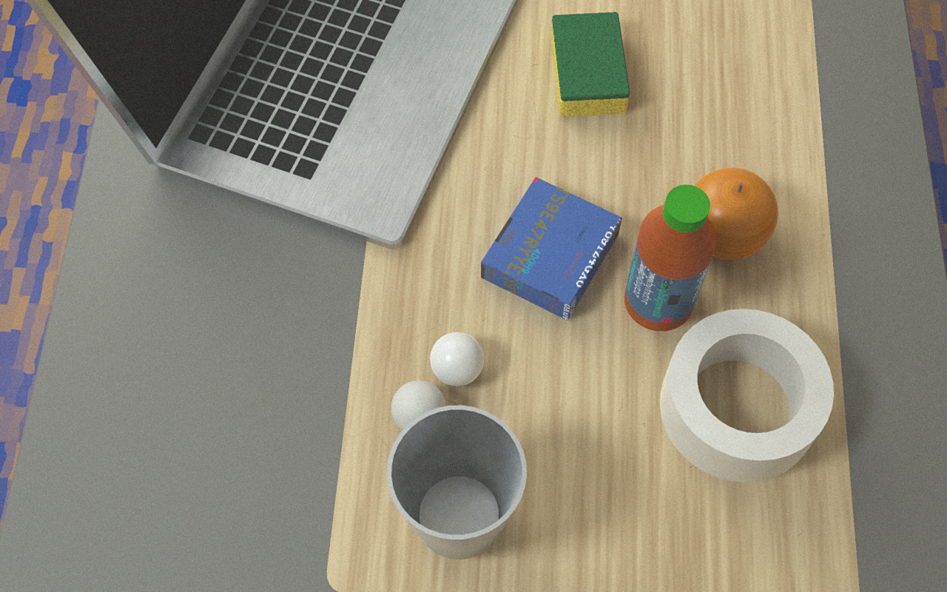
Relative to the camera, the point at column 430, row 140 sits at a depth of 38.5 in.
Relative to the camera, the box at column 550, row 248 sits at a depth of 35.9 in.
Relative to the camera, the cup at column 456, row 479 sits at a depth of 33.6 in.
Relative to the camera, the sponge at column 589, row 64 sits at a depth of 39.0 in.
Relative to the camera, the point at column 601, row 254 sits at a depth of 36.1 in.
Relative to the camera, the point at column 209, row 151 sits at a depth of 38.3 in.
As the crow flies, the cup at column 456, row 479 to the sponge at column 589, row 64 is 14.5 in.
